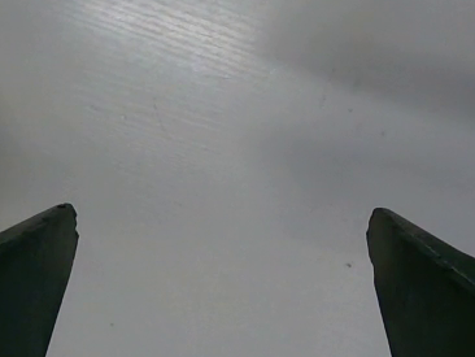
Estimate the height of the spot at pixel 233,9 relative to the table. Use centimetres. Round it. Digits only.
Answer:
0
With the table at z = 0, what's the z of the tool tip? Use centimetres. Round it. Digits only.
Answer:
8
